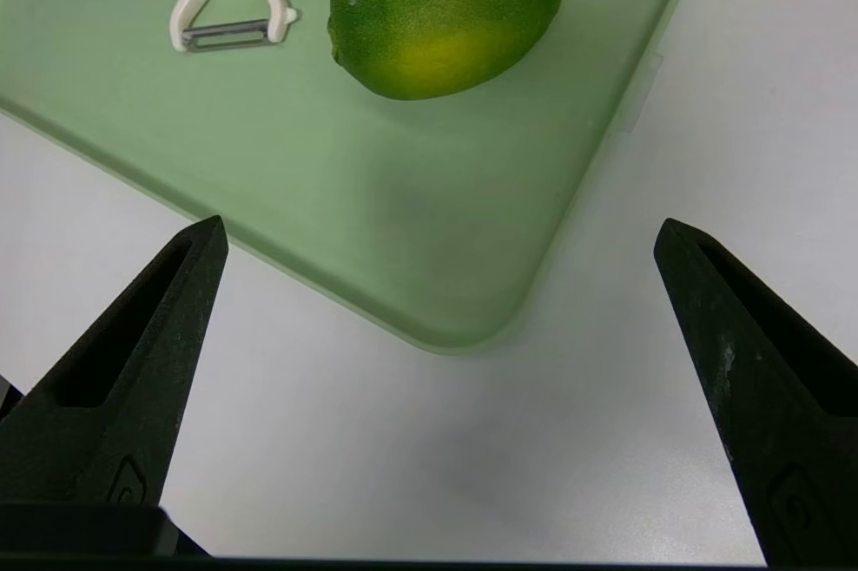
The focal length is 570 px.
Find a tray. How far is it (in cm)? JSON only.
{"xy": [399, 199], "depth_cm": 24.3}
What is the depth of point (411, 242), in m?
0.24
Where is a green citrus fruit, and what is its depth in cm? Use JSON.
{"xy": [445, 9], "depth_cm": 18.0}
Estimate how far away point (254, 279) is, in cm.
27.0
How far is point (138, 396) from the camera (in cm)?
8.3
